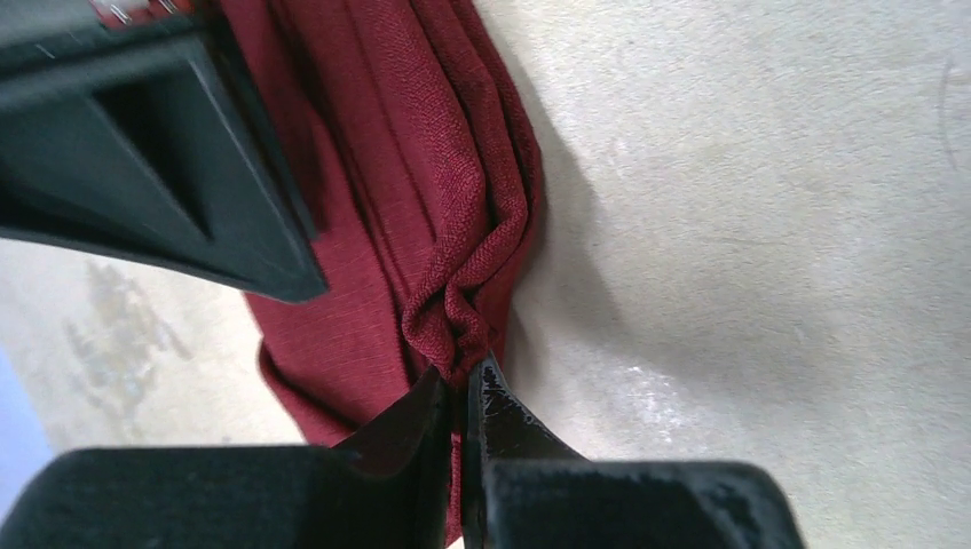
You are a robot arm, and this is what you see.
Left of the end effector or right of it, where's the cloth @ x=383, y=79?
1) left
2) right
1) left
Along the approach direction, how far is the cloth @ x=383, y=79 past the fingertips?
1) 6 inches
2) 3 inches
2) 3 inches
